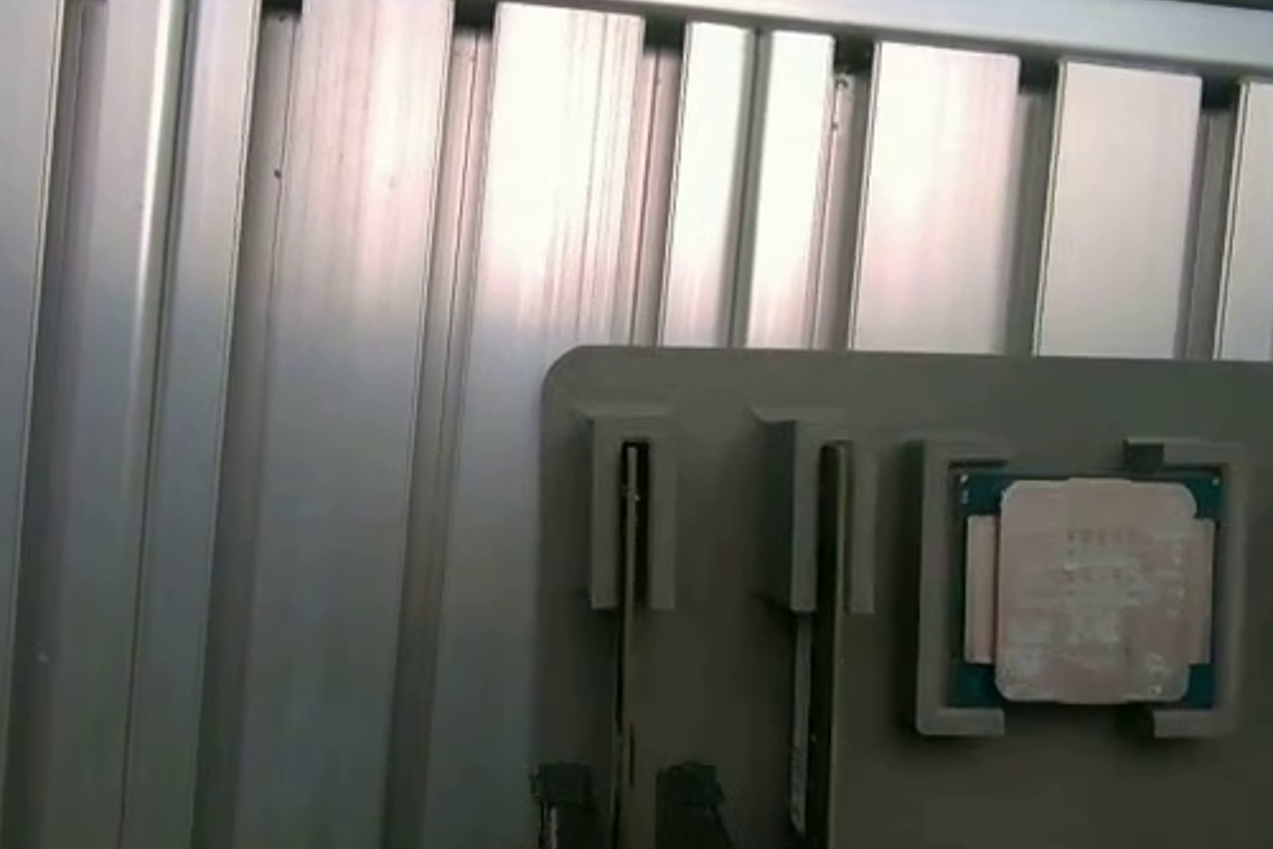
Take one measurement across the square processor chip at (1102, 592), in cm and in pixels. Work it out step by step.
Real span ≈ 4.4 cm
Edges: (1102, 479), (1102, 705)
Span in pixels = 705 − 479 = 226 px
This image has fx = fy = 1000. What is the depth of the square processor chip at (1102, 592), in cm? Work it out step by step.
Depth = focal length × real span / span in pixels = 1000 × 4.4 / 226 = 19.5 cm
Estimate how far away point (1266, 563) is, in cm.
20.4
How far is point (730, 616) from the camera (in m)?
0.201
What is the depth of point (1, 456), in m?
0.205
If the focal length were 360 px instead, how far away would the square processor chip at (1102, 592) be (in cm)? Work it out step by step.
Depth = focal length × real span / span in pixels = 360 × 4.4 / 226 = 7.0 cm
